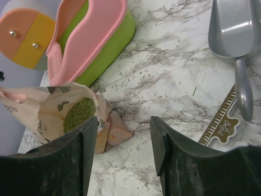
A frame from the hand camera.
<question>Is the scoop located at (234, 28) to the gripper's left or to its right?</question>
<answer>right</answer>
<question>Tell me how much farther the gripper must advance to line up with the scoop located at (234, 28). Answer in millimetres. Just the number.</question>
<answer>201</answer>
